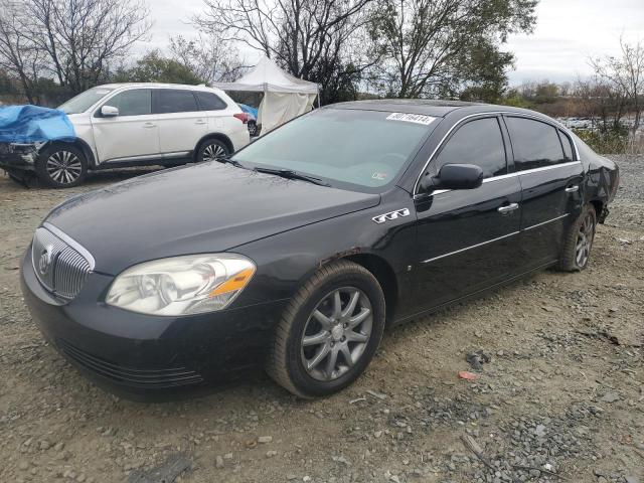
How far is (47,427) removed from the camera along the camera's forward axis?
2.36m

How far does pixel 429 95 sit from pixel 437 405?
26.9m

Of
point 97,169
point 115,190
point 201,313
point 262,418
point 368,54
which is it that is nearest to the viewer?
point 201,313

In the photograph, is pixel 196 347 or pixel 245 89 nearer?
pixel 196 347

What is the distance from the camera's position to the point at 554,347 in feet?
11.0

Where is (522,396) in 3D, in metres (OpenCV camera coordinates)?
(1.11, 0.86, 2.77)

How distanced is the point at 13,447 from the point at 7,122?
23.2 feet

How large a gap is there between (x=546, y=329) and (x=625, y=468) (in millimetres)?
1422

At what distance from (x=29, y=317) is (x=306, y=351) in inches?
82.8

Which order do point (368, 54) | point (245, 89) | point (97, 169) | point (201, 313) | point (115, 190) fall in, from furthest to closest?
point (368, 54) → point (245, 89) → point (97, 169) → point (115, 190) → point (201, 313)

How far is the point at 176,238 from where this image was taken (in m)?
2.23

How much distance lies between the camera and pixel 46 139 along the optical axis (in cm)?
773

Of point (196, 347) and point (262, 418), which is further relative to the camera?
point (262, 418)

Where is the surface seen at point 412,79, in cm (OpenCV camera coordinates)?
(496, -889, 2758)

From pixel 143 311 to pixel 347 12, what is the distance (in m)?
25.1

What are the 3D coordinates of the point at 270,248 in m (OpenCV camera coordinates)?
(-0.24, 0.03, 2.28)

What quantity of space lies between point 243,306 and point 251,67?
25.5 m

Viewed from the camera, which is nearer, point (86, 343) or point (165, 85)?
point (86, 343)

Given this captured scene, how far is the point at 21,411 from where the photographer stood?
8.07 feet

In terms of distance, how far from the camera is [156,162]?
8.91 m

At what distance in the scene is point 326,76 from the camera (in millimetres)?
25156

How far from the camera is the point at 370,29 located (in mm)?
26281

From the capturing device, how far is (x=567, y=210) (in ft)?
13.8
